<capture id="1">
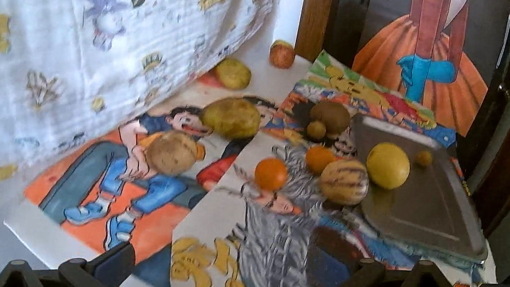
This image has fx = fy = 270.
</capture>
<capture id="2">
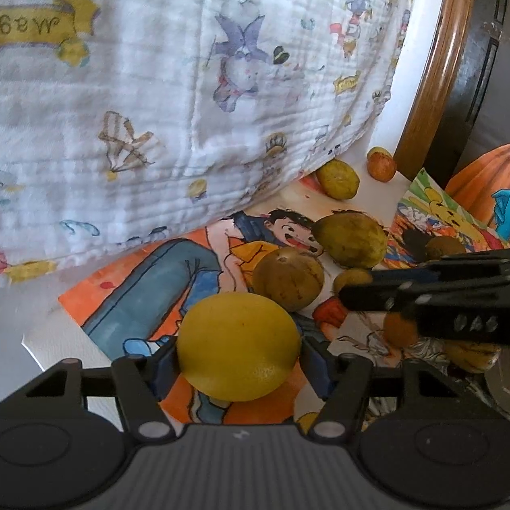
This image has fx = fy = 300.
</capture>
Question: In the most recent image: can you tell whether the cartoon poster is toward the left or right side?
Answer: Left

